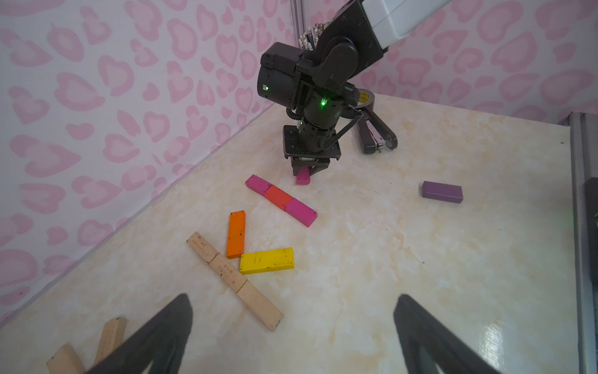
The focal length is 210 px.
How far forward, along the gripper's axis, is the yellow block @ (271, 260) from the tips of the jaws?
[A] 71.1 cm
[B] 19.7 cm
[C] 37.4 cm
[B]
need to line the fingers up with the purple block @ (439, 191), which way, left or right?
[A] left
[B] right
[B]
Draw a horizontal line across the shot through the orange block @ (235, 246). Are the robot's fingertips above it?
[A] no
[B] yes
[A]
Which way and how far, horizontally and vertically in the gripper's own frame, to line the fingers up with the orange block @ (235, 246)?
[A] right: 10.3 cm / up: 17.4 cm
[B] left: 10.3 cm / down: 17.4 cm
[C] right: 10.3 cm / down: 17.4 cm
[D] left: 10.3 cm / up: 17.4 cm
[B]
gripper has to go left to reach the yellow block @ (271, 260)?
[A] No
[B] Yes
[B]
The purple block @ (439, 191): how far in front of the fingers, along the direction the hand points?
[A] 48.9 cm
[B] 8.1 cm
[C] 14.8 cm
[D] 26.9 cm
[D]
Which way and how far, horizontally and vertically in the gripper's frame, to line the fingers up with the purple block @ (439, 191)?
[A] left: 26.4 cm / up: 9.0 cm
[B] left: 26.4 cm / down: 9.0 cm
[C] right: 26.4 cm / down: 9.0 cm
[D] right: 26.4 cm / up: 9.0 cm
[C]
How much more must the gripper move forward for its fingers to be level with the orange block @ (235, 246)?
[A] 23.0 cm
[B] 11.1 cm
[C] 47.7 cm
[A]
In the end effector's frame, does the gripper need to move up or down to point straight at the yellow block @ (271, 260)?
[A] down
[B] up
[A]
